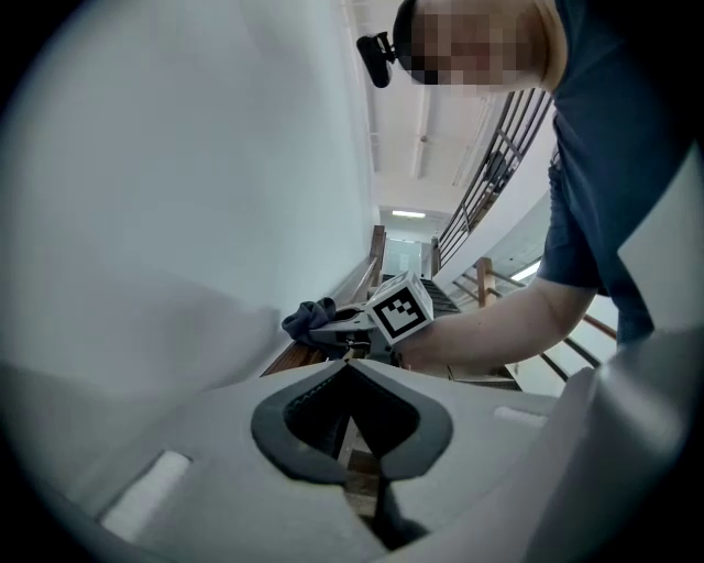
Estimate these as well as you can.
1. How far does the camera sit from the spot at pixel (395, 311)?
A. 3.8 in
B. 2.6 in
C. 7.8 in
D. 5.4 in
C.
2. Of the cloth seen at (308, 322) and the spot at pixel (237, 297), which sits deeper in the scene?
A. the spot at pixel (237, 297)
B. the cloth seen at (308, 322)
B.
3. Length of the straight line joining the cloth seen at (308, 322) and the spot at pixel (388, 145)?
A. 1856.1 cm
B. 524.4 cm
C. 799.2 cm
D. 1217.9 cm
B.
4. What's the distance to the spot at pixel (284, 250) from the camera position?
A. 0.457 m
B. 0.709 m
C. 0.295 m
C.
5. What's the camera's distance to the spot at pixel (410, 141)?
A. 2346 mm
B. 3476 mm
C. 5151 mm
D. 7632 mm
B.
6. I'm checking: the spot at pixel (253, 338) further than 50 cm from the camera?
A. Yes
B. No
B.
